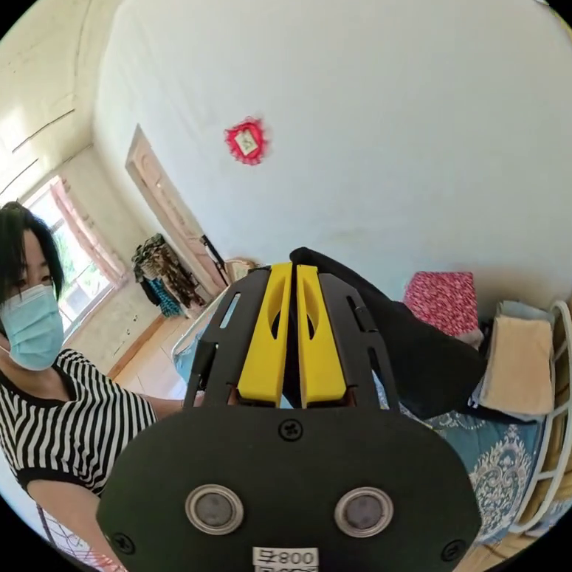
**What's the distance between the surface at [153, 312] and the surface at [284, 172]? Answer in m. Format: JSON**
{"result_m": 3.97}

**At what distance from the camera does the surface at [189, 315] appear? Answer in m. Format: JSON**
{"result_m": 3.28}

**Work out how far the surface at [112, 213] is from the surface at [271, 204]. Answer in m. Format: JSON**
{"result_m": 3.21}

